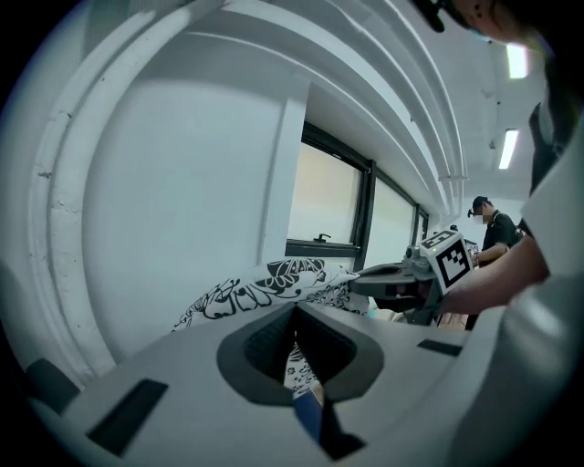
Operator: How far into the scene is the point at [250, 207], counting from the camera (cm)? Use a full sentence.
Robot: The depth of the point at [250, 207] is 46.2 centimetres.
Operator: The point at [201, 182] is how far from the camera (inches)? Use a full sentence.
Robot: The point at [201, 182] sits 14.9 inches from the camera.
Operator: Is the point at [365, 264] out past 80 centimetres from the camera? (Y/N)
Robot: Y
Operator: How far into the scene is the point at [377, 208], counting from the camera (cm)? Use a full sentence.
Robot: In this image, the depth of the point at [377, 208] is roughly 133.5 centimetres.
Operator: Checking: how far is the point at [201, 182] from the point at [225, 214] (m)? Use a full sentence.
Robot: The 3D distance between the point at [201, 182] and the point at [225, 214] comes to 0.132 metres.
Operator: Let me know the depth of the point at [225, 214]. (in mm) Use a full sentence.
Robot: The distance from the camera to the point at [225, 214] is 427 millimetres.
